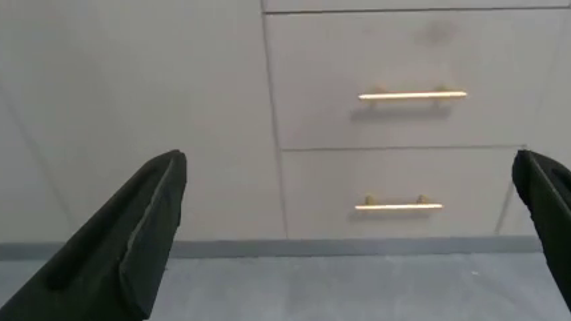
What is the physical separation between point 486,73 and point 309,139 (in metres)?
0.27

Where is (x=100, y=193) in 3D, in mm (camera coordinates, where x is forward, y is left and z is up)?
(783, 320, -59)

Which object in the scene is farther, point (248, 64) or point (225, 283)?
point (225, 283)

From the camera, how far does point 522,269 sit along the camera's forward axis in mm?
839

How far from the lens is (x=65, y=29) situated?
60.3cm

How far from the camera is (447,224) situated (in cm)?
77.7

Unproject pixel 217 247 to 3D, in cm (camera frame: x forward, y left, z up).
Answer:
(91.8, 14.0, -18.2)

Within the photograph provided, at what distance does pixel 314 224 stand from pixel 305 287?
0.15 m

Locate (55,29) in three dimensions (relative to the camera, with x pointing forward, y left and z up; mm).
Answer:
(604, 302, 171)

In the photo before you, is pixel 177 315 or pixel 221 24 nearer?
pixel 221 24

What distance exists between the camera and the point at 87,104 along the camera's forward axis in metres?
0.67

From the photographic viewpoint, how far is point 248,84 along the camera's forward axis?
2.077ft

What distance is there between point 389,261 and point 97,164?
1.889 ft

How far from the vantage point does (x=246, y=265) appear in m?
0.91

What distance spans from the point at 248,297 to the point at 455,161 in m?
0.46

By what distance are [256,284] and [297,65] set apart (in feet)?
1.52

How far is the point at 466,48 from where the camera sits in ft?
1.90

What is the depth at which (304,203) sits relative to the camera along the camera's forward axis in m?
0.76

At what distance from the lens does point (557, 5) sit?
0.54 metres

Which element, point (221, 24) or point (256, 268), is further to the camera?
point (256, 268)

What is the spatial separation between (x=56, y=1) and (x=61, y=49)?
0.218 ft
